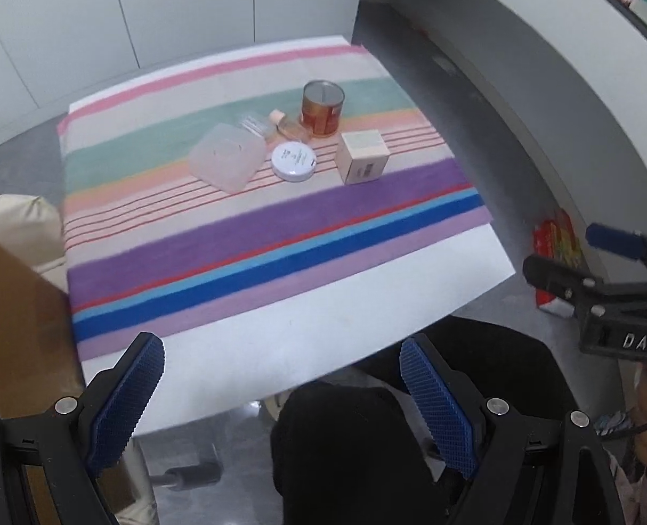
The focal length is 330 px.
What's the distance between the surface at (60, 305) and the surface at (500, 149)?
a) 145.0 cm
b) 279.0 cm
a)
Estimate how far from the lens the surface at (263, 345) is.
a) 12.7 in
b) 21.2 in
a)
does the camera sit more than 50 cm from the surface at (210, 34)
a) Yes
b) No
a)
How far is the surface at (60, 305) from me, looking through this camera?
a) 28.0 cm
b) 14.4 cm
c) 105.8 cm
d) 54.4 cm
a)
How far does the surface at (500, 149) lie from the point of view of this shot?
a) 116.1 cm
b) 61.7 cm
a)
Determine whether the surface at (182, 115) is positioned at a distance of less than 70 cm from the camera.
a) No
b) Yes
b)
